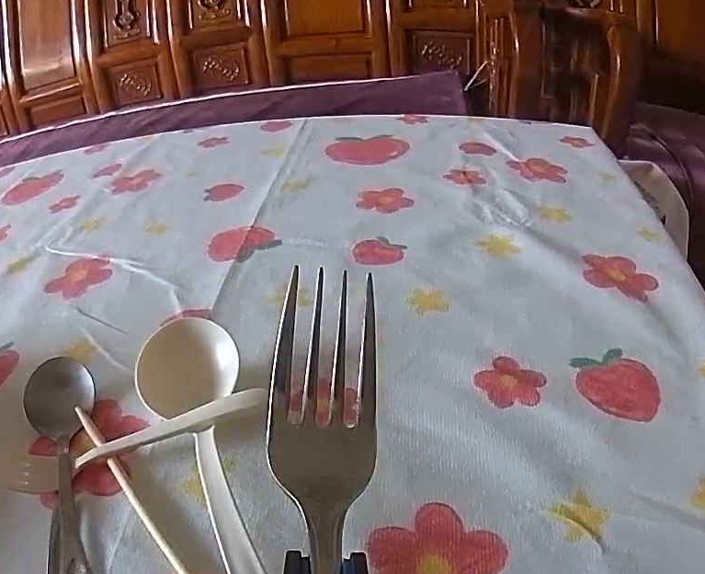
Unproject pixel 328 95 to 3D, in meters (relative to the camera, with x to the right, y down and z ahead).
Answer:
(-0.042, -0.384, 1.082)

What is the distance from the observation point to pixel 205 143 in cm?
60.7

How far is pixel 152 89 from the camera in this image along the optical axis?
49.71 inches

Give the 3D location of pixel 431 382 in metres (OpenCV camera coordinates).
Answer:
(0.040, 0.047, 0.281)

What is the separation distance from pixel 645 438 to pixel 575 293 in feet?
0.38

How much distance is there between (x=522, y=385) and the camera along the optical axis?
0.903 feet

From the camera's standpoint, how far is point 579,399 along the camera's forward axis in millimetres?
265

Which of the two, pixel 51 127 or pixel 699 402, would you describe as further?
pixel 51 127

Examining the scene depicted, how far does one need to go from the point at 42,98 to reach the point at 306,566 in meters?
1.54

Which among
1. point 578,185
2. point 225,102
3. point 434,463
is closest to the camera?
point 434,463

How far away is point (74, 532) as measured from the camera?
216 millimetres

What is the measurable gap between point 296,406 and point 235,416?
0.397ft

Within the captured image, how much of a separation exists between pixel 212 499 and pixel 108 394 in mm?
102

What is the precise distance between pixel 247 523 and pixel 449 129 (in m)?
0.48

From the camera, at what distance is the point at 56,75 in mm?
1259

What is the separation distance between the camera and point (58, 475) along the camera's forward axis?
0.798 feet

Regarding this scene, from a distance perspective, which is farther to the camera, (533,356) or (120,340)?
(120,340)

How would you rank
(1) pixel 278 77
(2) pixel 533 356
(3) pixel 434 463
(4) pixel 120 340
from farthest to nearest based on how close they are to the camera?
(1) pixel 278 77, (4) pixel 120 340, (2) pixel 533 356, (3) pixel 434 463

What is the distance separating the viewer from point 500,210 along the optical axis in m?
0.43

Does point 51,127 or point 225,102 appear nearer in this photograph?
point 225,102

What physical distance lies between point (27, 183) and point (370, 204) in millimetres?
437

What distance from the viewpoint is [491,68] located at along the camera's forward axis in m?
0.99

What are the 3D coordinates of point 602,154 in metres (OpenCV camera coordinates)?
(0.253, -0.149, 0.536)
